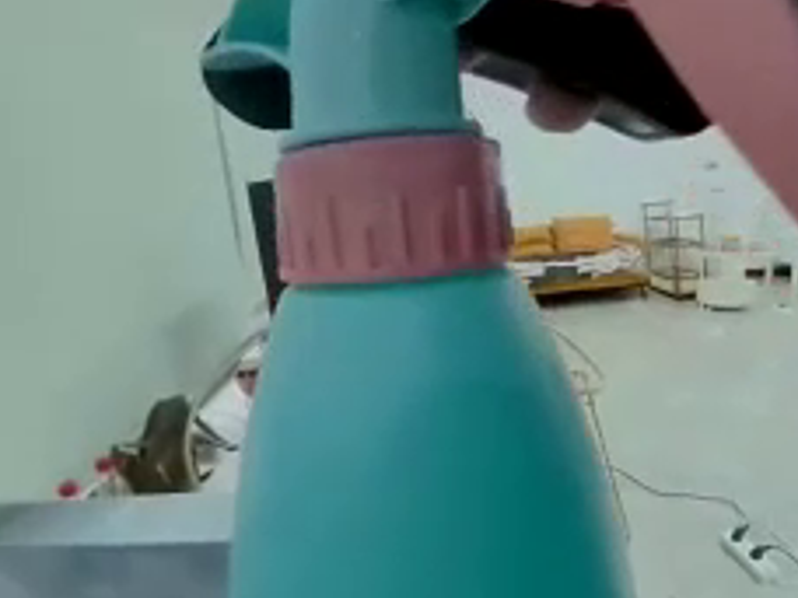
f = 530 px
1. What's the distance from my viewpoint to the pink collar?
a. 32 millimetres
b. 55 millimetres
b
2. Actual length of the pink collar, please.
a. 26 millimetres
b. 15 millimetres
a
